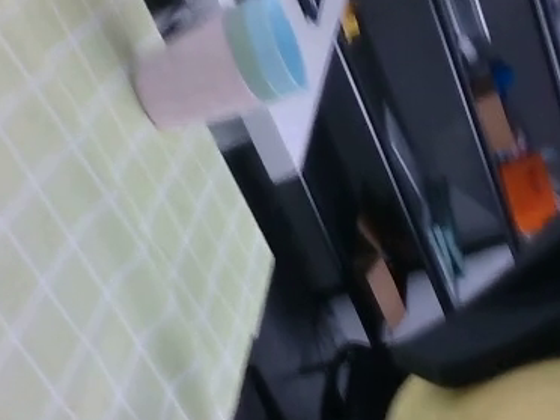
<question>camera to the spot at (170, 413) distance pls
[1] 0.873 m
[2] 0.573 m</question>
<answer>2</answer>
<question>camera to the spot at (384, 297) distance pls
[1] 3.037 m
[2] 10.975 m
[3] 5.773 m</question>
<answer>1</answer>
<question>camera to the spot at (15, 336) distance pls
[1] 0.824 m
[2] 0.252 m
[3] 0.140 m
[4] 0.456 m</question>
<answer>4</answer>
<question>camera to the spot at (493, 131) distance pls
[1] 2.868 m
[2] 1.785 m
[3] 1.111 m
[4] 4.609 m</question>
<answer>1</answer>
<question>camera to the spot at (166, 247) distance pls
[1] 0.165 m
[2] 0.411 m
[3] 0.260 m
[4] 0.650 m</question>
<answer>4</answer>
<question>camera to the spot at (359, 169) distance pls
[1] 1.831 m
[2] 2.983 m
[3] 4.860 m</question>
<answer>2</answer>
